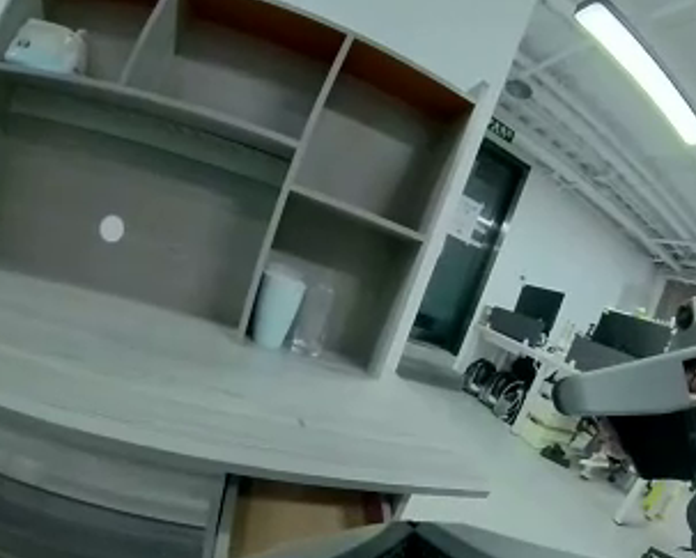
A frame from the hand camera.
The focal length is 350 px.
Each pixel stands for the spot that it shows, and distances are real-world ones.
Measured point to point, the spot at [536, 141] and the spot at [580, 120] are 70.5cm apart.
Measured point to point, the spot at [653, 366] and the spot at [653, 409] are 2.5cm apart.
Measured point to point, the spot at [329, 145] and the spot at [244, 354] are 42.8cm apart.
